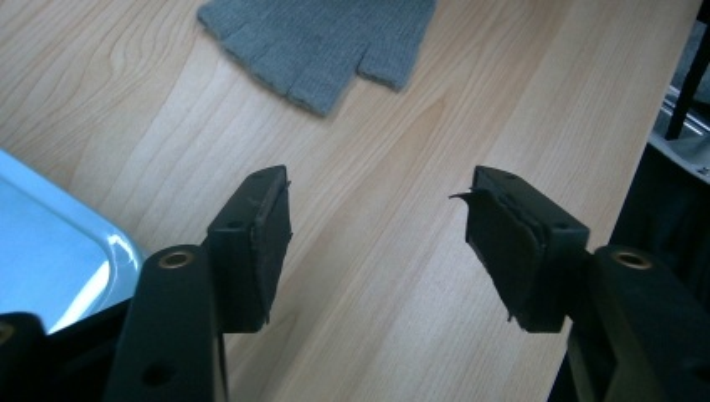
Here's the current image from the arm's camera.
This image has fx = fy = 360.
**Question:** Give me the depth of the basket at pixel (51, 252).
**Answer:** Depth: 16.0 cm.

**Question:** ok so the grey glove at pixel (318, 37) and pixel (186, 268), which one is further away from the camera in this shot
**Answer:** I think the grey glove at pixel (318, 37).

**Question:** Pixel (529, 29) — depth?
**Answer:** About 23.9 cm.

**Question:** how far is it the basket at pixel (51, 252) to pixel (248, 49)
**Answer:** Close to 13.6 cm.

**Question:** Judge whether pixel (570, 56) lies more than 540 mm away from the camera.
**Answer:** Nope.

